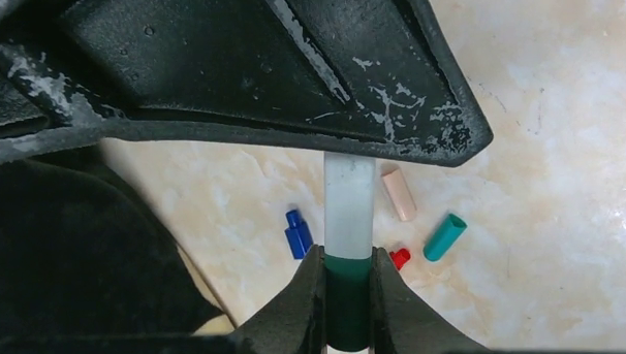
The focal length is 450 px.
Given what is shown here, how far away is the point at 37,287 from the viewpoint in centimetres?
31.8

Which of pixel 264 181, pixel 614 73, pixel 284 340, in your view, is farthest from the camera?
pixel 264 181

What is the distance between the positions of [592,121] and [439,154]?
14.9 cm

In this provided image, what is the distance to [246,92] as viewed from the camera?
0.09m

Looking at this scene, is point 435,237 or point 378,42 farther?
point 435,237

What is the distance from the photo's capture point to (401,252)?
276mm

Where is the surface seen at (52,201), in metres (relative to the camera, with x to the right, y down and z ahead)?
(-0.185, 0.018, 0.333)

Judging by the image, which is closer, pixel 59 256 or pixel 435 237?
pixel 435 237

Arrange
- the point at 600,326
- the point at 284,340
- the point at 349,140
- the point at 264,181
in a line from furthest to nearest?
the point at 264,181, the point at 600,326, the point at 349,140, the point at 284,340

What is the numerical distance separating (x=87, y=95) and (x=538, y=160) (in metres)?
0.21

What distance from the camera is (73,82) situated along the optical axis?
0.08m

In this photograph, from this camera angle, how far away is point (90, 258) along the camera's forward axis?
13.43 inches

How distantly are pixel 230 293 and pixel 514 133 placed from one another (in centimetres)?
26.6

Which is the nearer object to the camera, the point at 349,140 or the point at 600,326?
the point at 349,140

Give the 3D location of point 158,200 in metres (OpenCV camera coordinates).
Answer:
(-0.130, 0.021, 0.388)

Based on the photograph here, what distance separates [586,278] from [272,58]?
224 mm

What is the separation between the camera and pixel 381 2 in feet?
0.28

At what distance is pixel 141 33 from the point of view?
0.08 metres

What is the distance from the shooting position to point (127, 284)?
1.162 feet

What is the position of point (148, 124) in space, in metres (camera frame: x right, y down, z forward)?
(-0.029, -0.009, 0.081)

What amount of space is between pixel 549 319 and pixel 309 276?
0.661 ft

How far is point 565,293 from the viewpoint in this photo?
0.24 meters

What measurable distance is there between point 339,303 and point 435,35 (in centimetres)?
6.9
